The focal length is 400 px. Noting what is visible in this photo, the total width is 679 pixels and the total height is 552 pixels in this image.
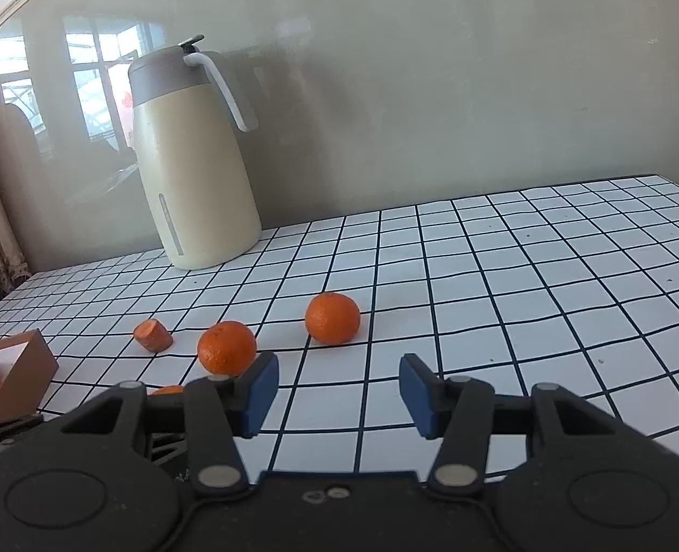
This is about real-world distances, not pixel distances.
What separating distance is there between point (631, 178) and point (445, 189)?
27.9 centimetres

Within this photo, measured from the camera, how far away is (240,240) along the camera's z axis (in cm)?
48.0

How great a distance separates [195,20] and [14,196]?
0.550 meters

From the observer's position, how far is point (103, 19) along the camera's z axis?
46.5 cm

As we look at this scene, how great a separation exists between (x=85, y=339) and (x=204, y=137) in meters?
0.264

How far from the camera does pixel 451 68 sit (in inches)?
17.99

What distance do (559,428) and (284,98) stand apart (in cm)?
52.6

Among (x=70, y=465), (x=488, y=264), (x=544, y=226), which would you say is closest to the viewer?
(x=70, y=465)

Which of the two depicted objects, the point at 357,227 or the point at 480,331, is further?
the point at 357,227

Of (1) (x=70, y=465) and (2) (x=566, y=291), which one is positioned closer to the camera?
(1) (x=70, y=465)

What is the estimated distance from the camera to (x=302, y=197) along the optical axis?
56.2cm

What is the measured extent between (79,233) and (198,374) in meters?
0.550

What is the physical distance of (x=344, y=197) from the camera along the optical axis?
555 millimetres

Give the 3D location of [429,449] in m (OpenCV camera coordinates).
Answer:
(0.046, 0.089, 0.188)

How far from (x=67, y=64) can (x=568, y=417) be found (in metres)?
0.781

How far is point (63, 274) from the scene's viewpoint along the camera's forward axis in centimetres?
60.7

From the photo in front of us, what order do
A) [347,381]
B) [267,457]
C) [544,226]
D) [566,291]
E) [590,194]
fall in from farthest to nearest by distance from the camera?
[590,194], [544,226], [566,291], [347,381], [267,457]

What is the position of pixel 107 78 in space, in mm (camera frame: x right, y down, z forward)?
(-374, -315, 511)

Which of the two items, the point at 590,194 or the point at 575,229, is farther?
the point at 590,194

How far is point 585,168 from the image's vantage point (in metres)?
0.484

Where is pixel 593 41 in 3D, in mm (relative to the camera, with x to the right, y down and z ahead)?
(351, -321, 401)

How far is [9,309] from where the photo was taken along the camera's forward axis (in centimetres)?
51.5

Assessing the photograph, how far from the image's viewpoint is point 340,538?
4.6 cm
